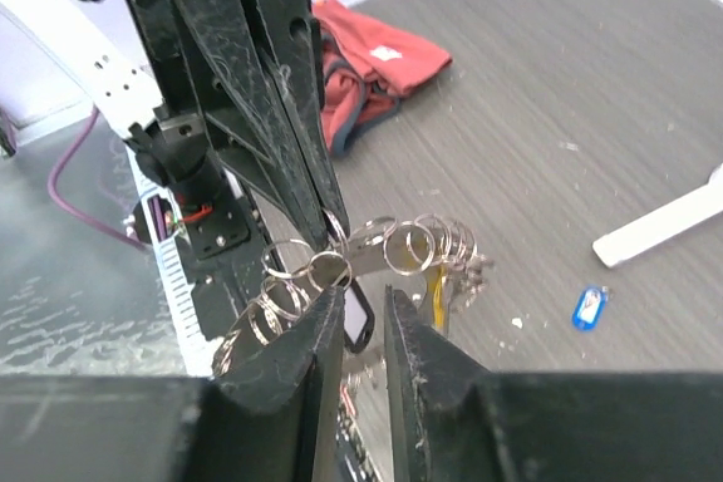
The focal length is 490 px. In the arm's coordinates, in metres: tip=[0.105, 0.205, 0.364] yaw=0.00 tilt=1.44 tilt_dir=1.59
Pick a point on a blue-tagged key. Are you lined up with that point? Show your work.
Blue-tagged key: at (593, 301)
Going straight down, the gripper lands at: (419, 467)
Gap right in the image: about 0.183 m
Gap up in the image: about 0.149 m
Image right, in the arm's axes = (cos(yaw), sin(yaw)) = (cos(0.00), sin(0.00)) = (1.000, 0.000)
Image up, in the arm's axes = (-sin(yaw), cos(yaw)) = (0.000, 1.000)
Move = gap right * image right + gap up * image up = 0.183 * (1.000, 0.000) + 0.149 * (0.000, 1.000) = (0.183, 0.149) m
New position = tip + move = (0.105, 0.205) + (0.183, 0.149) = (0.288, 0.354) m
Distance to move = sqrt(0.183^2 + 0.149^2) = 0.236 m
Lined up (within 0.02 m)? 0.236 >= 0.02, so no
